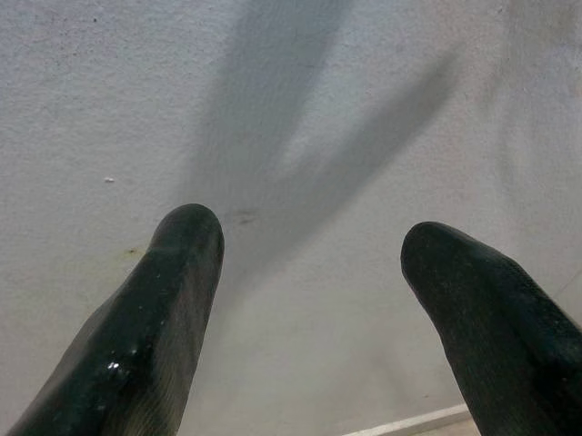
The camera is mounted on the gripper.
the point at 176,225 depth (from camera) (centimetres)	8.8
less depth (the point at 433,143 vs the point at 282,276)	point at 433,143
d(the point at 176,225, the point at 282,276) (centimetres)	24.0
the point at 69,34 observed depth (centimetres)	16.5
camera depth of the point at 274,399 (centimetres)	48.6
range to the point at 453,127 (centimetres)	26.1
